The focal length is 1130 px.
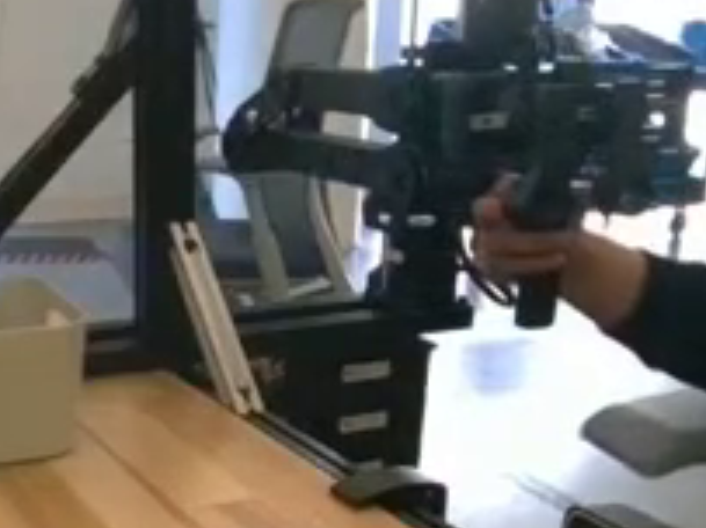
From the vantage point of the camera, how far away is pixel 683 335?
80.9 cm

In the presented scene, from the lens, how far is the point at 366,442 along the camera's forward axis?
92.3 cm

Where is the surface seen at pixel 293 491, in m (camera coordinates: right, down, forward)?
(-0.033, 0.127, 0.621)

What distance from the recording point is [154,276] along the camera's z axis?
80.3cm

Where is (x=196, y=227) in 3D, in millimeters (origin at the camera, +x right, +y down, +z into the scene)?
(-112, -25, 800)

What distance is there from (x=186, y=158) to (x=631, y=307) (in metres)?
0.322

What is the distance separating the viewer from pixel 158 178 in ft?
2.585

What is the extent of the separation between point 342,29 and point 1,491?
2.121 metres

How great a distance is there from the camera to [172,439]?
2.259 feet

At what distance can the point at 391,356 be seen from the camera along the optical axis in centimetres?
92.8

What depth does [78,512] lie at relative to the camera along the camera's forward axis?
57.4 cm

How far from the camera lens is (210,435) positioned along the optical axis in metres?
0.693

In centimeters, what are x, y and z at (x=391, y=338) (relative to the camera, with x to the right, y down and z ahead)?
(2.8, 6.2, 92.7)

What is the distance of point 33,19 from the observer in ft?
12.478
